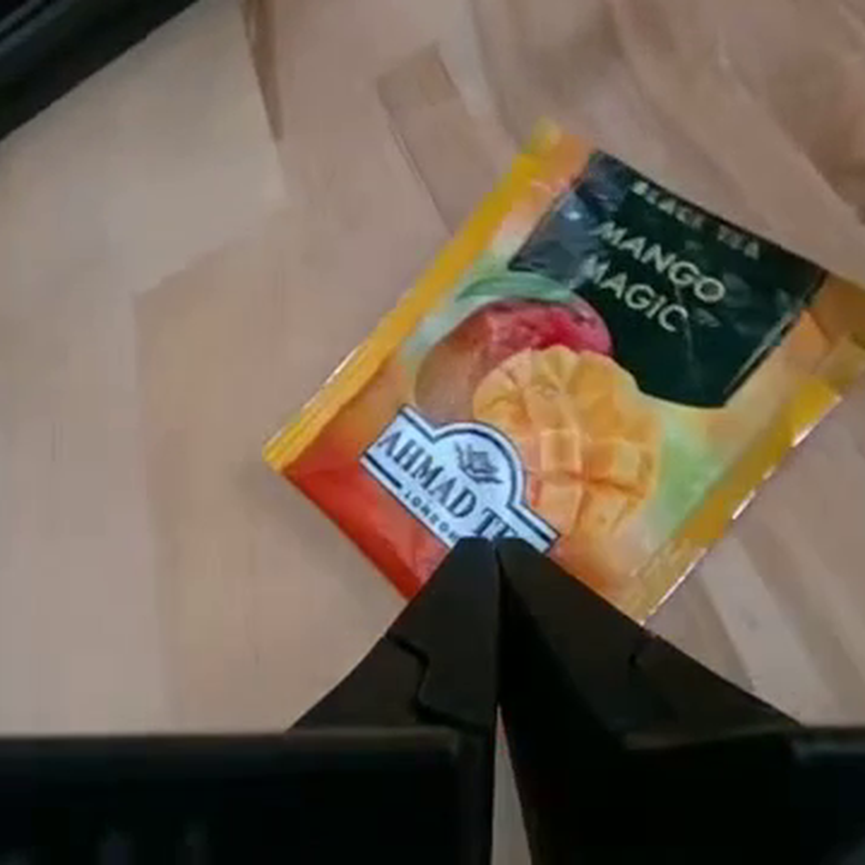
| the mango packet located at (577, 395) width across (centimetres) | 7 |
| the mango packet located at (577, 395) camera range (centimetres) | 11 |
